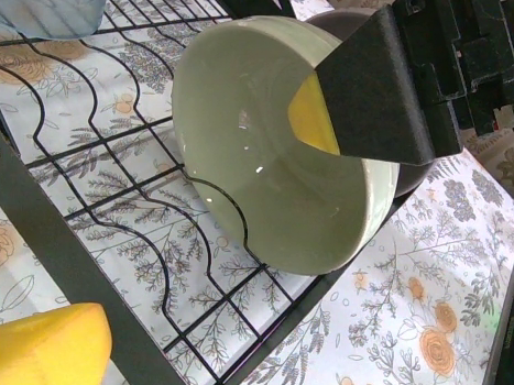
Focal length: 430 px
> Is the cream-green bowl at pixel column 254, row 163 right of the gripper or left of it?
I'd say left.
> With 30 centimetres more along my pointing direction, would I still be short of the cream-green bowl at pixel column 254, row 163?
No.
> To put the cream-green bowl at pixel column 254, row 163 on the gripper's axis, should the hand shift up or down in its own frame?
Go down.
